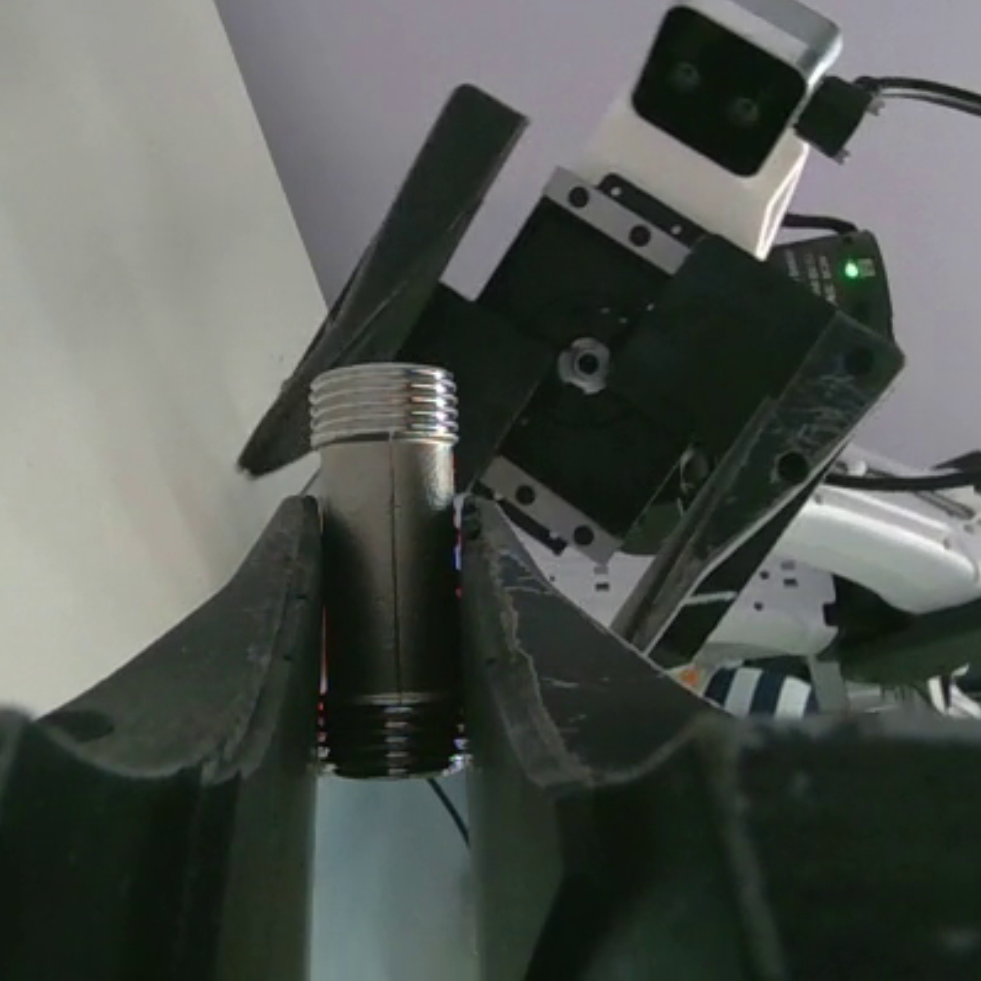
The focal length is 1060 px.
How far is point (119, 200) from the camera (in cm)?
62.0
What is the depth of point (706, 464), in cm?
28.9
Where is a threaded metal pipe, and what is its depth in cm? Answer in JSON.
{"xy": [388, 538], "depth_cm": 12.6}
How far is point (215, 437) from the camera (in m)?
0.668
